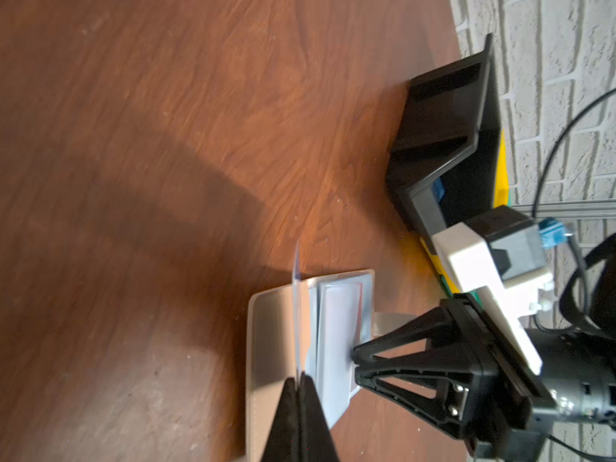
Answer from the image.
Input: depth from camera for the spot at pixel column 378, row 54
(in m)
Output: 0.251 meters
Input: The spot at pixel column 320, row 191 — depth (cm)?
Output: 19.1 centimeters
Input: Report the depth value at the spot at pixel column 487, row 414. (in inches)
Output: 6.8 inches
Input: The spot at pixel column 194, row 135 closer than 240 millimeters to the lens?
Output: yep
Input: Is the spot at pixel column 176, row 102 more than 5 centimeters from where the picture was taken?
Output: yep
